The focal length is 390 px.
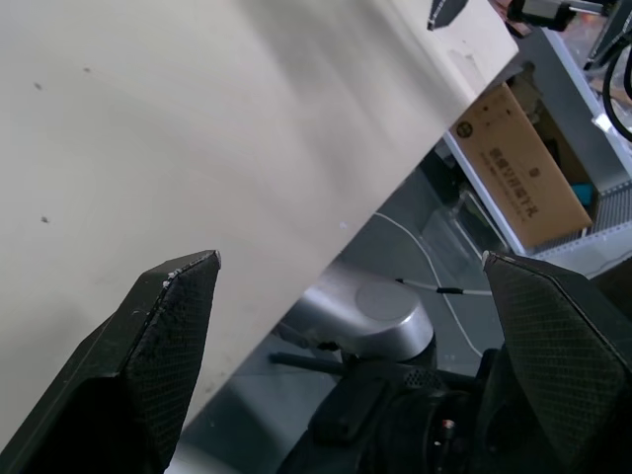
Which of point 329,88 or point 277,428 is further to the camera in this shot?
point 277,428

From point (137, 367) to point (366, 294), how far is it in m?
0.357

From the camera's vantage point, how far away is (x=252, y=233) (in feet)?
0.520

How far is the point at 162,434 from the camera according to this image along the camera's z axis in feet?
0.222

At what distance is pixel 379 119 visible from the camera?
0.857ft

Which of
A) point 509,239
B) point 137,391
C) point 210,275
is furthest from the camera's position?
point 509,239

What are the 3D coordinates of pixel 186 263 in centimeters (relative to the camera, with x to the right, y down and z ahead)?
(-2.8, 0.6, 8.2)

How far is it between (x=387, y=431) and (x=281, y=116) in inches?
9.13

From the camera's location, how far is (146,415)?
6.3 centimetres

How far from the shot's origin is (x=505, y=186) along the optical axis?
1277 mm

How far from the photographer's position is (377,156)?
24.3 cm

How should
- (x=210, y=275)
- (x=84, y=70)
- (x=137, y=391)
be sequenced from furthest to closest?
1. (x=84, y=70)
2. (x=210, y=275)
3. (x=137, y=391)

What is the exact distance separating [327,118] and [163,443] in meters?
0.189

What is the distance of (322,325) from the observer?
397 mm

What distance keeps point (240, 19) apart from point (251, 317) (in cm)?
15.5

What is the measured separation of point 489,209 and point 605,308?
136.0 cm

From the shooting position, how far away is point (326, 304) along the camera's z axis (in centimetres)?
40.4

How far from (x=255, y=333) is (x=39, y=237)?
0.245 ft

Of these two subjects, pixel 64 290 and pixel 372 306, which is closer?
pixel 64 290

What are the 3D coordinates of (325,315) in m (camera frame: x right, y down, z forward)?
(0.008, 0.082, 0.399)

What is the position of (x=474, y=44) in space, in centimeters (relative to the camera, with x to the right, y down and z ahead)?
(19.9, -24.1, 48.8)

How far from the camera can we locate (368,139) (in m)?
0.243

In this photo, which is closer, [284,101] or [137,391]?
[137,391]
